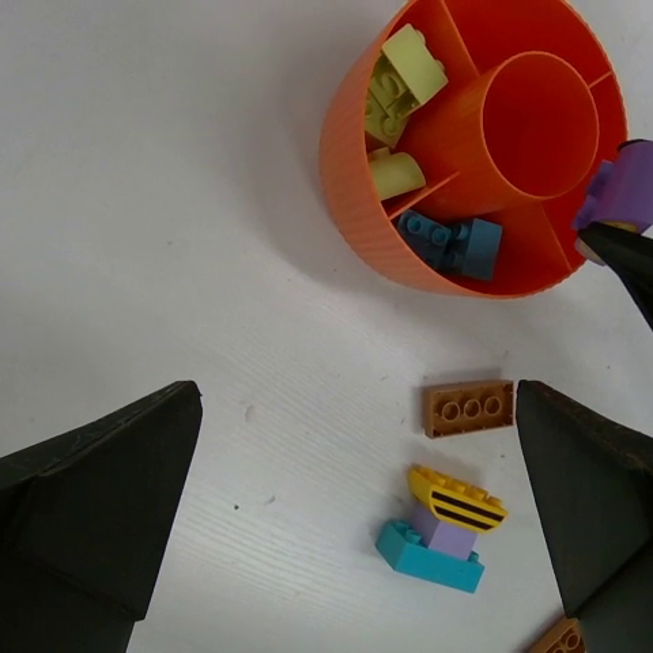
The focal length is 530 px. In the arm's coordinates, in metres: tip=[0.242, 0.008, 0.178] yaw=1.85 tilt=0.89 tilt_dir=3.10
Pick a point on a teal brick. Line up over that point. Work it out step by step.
Teal brick: at (400, 544)
Where the gripper would land: (257, 346)
Gap right in the image ≈ 0.081 m
Gap up in the image ≈ -0.123 m
Image right, in the arm's axes = (cos(yaw), sin(yaw)) = (cos(1.85), sin(1.85)) = (-0.276, 0.961)
Image up, in the arm's axes = (-sin(yaw), cos(yaw)) = (-0.961, -0.276)
Move = gap right × image right + gap up × image up = 0.081 × (-0.276, 0.961) + (-0.123) × (-0.961, -0.276) = (0.096, 0.112) m
Target = tip + move = (0.242, 0.008) + (0.096, 0.112) = (0.338, 0.120) m
Distance to move = √(0.096² + 0.112²) = 0.148 m
Already lined up (within 0.02 m)? 0.148 ≥ 0.02, so no
